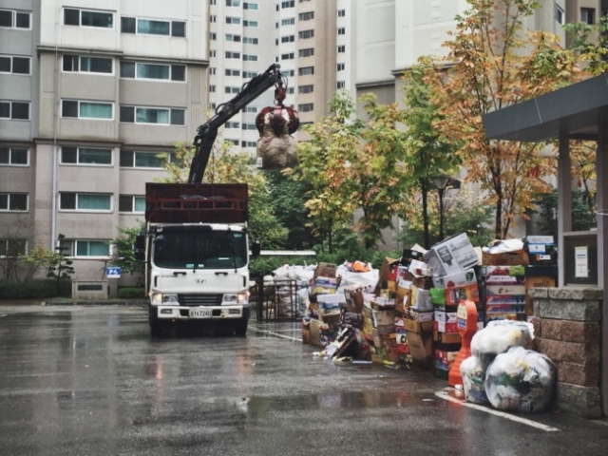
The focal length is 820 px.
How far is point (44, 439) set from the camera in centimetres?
729

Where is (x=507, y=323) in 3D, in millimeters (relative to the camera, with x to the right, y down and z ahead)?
(2316, 1085, 9359)

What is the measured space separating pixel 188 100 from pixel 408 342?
3968 centimetres

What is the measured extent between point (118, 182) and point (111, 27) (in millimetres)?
9198

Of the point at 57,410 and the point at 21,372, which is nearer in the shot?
the point at 57,410

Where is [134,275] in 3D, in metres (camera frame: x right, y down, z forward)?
(-9.89, 2.74, 48.03)

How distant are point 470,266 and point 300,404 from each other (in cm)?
341

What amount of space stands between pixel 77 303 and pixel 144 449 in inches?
1392

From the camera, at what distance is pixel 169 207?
19.3m

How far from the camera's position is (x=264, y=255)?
4066cm

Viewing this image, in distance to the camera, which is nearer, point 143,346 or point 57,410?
point 57,410

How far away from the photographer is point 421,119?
2216 cm

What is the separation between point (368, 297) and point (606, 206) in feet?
17.8

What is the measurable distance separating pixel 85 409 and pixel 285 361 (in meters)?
5.19

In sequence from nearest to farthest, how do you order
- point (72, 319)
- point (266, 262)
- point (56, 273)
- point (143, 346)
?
1. point (143, 346)
2. point (72, 319)
3. point (266, 262)
4. point (56, 273)

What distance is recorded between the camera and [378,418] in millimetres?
8227

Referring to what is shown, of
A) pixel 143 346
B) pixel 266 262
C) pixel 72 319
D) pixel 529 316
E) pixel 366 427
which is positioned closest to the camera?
pixel 366 427

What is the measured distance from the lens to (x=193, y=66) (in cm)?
4984

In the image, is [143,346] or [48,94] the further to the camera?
[48,94]

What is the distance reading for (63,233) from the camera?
47.8 m

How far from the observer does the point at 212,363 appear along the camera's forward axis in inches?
524

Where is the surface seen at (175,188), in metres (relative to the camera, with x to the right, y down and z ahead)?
(-3.04, -0.93, 19.42)

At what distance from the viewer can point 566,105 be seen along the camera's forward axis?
8.16 meters
